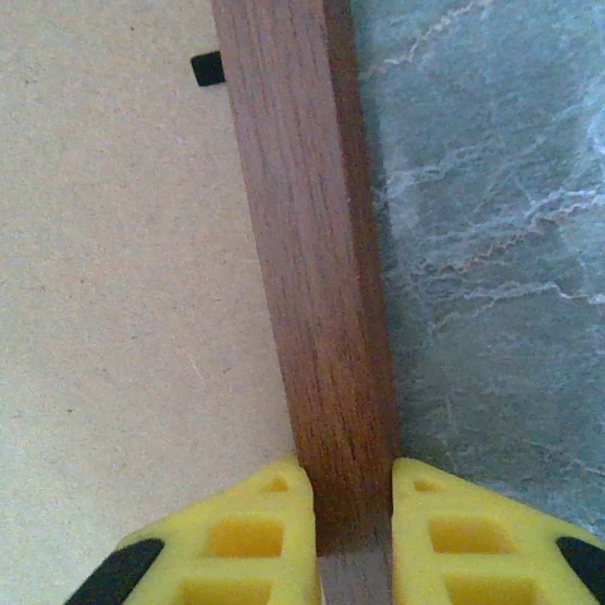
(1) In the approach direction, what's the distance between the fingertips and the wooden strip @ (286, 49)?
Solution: ~0.6cm
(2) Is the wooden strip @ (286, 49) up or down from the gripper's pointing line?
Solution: up
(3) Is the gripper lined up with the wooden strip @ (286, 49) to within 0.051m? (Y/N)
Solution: N
